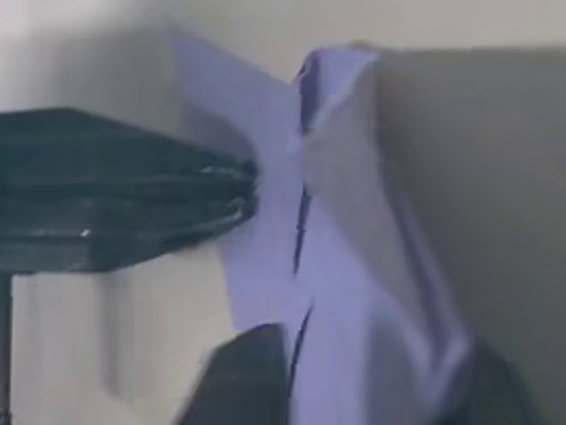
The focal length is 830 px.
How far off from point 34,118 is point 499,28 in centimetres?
10.7

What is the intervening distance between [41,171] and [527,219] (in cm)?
10.9

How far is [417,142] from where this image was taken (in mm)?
119

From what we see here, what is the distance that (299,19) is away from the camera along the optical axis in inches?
5.82

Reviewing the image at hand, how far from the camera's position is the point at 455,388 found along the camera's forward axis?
0.075 m

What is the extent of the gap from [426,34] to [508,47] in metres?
0.015

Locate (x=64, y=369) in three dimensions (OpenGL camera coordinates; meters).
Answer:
(-0.064, -0.046, -0.238)

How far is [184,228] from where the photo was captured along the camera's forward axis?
0.535ft

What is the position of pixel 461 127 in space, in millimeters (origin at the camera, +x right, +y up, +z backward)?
(24, 11, -113)

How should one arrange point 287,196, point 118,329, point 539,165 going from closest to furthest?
1. point 539,165
2. point 287,196
3. point 118,329

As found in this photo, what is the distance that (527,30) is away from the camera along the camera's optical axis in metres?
0.107

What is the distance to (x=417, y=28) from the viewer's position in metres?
0.122

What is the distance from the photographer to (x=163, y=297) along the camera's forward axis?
19.1cm

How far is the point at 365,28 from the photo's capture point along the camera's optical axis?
13.2cm

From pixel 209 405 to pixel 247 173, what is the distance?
8.8cm

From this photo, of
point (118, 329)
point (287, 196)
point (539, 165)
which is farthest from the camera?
point (118, 329)

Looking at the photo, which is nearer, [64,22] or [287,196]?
[287,196]

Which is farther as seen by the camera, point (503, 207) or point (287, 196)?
point (287, 196)

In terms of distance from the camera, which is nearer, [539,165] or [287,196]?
[539,165]

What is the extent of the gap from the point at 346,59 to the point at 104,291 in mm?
113

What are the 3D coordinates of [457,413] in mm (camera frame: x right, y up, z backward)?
(15, -18, -72)

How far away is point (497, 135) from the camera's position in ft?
0.357
